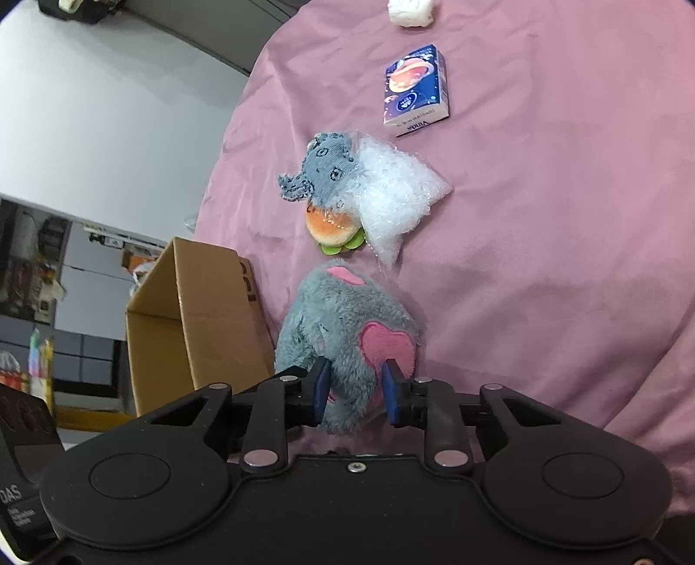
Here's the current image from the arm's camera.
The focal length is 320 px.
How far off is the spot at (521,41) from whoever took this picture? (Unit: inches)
6.5 in
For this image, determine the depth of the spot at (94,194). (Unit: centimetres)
92.2 cm
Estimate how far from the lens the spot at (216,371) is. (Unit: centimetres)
23.7 cm
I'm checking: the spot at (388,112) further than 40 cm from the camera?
no
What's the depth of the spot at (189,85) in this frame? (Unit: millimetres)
1117 mm
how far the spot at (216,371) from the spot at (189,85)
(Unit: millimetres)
1465 mm
